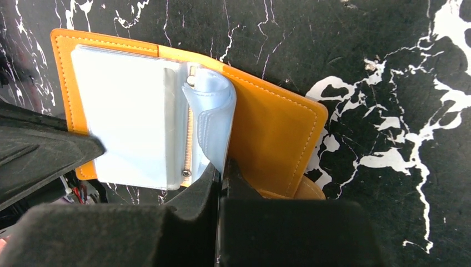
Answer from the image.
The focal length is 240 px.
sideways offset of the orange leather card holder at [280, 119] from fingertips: 2.9cm right
